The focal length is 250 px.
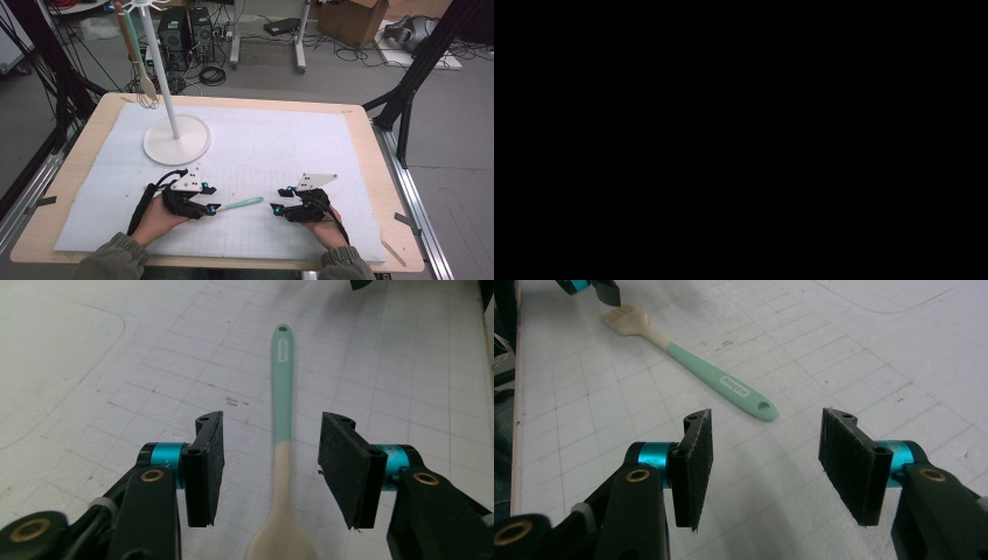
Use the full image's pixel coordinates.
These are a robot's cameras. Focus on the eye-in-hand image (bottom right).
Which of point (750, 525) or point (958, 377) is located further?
point (958, 377)

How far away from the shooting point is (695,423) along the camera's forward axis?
0.091 meters

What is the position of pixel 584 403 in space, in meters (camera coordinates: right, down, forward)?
(-0.112, -0.012, 0.181)

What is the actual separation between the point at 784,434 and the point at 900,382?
82mm

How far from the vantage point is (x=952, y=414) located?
0.460 ft

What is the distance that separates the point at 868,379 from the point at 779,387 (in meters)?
0.057

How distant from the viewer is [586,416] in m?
0.173

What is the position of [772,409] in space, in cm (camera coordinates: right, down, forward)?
(2.0, -0.6, 15.6)

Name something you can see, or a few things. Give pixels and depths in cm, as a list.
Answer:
- brush [724,380]: 17.5 cm

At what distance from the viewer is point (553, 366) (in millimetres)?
210

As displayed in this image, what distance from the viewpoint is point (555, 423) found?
6.80 inches

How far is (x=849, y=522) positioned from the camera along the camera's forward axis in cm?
11.5

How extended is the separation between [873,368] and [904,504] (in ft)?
0.403

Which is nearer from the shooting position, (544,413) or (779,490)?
(779,490)

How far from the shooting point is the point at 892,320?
0.632ft

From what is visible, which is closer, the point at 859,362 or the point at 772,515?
the point at 772,515

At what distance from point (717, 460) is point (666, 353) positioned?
0.108m

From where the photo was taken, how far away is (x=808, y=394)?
0.529ft
